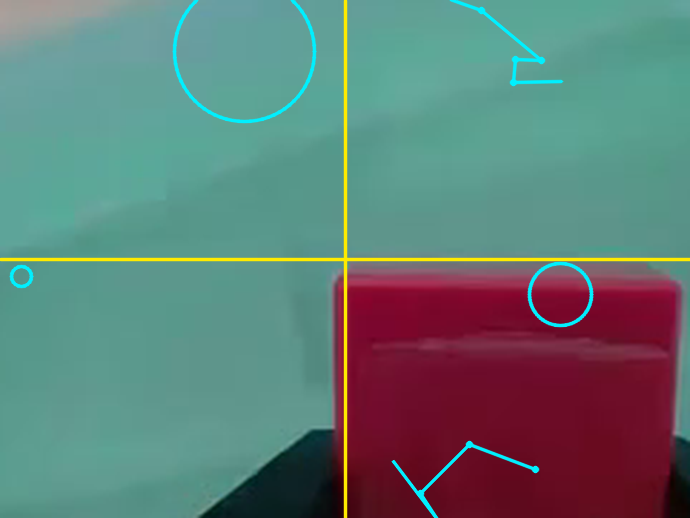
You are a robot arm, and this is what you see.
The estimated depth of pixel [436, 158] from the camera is 23 cm.
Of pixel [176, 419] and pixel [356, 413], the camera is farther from pixel [176, 419].
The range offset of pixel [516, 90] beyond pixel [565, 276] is 14 cm.
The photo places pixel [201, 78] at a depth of 24 cm.
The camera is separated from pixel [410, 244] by 22 cm.
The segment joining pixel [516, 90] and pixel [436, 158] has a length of 3 cm.
